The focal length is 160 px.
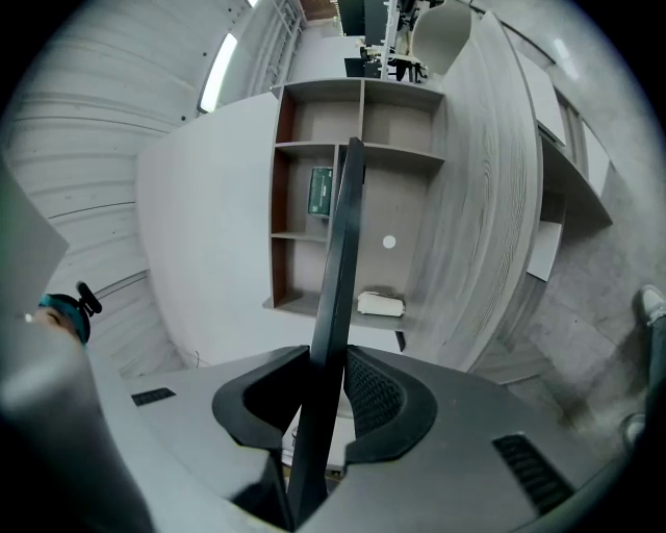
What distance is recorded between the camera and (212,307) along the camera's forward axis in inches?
24.75

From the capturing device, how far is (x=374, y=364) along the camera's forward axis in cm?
7.3

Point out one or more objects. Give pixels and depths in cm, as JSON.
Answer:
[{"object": "keyboard", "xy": [339, 281], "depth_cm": 10.1}]

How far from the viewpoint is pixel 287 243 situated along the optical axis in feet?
1.548

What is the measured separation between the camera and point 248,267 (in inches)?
21.33

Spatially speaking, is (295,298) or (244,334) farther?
(244,334)

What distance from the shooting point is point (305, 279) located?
49.2 centimetres

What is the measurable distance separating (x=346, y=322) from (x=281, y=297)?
452 mm

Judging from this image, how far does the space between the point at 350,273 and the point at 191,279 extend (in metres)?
0.859

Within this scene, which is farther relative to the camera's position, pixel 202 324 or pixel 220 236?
pixel 202 324

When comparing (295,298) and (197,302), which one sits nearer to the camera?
(295,298)

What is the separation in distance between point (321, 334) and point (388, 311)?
448 millimetres

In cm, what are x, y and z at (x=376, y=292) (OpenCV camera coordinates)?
(14.7, 9.3, 52.7)

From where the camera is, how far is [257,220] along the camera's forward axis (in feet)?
1.614

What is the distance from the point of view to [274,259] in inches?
17.55

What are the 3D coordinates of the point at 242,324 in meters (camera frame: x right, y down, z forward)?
(-0.403, 0.264, 0.622)

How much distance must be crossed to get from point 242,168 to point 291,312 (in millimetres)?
526

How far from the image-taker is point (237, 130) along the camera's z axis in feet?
1.354
